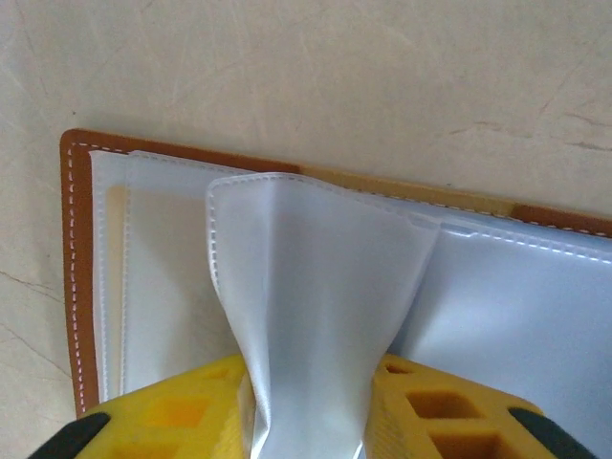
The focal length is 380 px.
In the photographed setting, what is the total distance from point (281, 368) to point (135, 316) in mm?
43

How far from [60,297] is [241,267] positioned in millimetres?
62

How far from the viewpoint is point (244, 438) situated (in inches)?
2.93

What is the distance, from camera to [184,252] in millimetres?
91

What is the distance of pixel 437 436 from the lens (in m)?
0.058

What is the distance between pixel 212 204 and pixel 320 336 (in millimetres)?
39

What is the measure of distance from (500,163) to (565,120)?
14 mm

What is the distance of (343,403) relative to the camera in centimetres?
9.1

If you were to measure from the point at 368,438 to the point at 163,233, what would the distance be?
0.217 ft

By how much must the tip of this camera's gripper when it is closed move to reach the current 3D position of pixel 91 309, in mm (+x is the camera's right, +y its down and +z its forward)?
(-60, -13, 12)

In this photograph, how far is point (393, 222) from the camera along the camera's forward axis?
7.8 centimetres

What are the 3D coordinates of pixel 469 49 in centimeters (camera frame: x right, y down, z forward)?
(3.2, -3.5, 7.2)

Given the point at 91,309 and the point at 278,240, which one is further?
the point at 91,309

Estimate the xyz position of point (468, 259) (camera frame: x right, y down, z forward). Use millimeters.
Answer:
(35, 6, 79)

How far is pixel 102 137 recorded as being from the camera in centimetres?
9.0

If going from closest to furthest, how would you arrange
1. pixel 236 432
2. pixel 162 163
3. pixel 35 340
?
pixel 236 432, pixel 162 163, pixel 35 340

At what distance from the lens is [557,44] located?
0.225ft

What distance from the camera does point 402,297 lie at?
0.081m

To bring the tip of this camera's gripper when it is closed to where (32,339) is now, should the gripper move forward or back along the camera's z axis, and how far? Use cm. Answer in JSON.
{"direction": "forward", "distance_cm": 2.2}

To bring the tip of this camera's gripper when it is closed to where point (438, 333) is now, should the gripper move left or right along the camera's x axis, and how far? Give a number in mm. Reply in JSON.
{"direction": "right", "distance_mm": 29}

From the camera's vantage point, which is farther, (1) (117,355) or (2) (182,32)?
(1) (117,355)

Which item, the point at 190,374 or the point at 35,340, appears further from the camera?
the point at 35,340

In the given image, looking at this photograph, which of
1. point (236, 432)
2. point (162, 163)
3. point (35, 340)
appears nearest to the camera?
point (236, 432)

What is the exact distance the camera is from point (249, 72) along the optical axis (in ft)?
0.265

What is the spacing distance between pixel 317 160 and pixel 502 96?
39 mm

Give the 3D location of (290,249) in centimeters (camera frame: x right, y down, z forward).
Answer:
(-0.3, 0.4, 8.4)

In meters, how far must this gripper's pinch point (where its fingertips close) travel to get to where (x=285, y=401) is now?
0.009
